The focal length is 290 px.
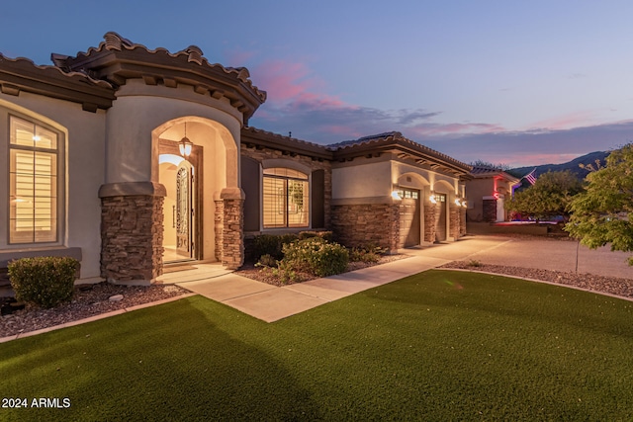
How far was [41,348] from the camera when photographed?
3588 mm

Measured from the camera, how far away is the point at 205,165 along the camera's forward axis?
9.34 m

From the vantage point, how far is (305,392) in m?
2.66

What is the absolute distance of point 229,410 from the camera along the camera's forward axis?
7.95 feet

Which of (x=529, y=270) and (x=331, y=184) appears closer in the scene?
(x=529, y=270)

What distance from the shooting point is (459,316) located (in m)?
4.60

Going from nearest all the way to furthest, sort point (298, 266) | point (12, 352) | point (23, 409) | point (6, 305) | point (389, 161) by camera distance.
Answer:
point (23, 409) → point (12, 352) → point (6, 305) → point (298, 266) → point (389, 161)

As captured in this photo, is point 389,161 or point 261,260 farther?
point 389,161

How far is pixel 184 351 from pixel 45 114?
5.96 meters

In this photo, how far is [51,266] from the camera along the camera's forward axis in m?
5.01

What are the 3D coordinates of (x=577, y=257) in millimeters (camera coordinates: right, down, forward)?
(9039, 1612, 9914)

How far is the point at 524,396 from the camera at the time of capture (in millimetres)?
2584

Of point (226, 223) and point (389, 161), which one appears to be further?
point (389, 161)

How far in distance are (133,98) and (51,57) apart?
279 centimetres

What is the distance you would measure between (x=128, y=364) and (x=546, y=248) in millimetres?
16220

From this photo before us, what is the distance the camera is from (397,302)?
5.32 metres

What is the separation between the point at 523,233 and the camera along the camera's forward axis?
2005cm

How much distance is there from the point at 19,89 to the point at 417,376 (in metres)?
8.32

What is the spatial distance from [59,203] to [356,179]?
990 cm

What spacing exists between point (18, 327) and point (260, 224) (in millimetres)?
6616

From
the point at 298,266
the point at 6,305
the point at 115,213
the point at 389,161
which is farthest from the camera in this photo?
the point at 389,161

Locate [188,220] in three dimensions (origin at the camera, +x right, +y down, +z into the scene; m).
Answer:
(-4.17, 0.32, 9.30)

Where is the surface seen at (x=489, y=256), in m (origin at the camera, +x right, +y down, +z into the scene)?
(6.59, 1.74, 10.91)
